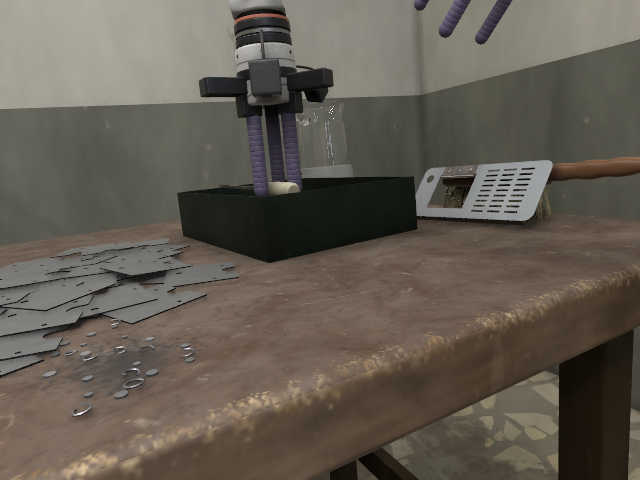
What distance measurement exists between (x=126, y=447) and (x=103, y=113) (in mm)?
1587

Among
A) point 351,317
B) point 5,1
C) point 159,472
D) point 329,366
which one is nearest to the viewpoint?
point 159,472

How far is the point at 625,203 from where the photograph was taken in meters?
1.332

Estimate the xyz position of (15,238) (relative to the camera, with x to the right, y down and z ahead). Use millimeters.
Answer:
(-993, -5, 1464)

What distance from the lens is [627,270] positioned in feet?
1.123

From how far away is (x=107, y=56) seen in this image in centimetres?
151.4

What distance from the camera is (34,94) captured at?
143.9cm

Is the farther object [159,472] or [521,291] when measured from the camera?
[521,291]

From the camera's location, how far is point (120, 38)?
152.4cm

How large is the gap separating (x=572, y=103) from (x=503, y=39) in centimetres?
37.9

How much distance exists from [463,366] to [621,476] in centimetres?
42.7

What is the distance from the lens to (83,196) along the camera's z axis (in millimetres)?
1533

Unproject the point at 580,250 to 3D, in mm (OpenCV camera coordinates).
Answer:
(238, 10, 409)

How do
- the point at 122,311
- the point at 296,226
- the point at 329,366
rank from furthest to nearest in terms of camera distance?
the point at 296,226 > the point at 122,311 > the point at 329,366

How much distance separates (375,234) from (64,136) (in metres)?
1.351

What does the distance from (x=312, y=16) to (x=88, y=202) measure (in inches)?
44.03

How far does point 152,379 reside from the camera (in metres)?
0.233

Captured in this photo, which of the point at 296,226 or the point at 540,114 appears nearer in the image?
the point at 296,226

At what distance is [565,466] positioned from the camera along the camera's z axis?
1.784 feet

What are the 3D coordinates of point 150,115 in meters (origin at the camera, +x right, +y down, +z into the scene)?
(-0.601, -0.442, 1.592)

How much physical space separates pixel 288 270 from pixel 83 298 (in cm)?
17.9

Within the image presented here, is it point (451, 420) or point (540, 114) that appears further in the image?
point (540, 114)

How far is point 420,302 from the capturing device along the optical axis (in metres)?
0.311
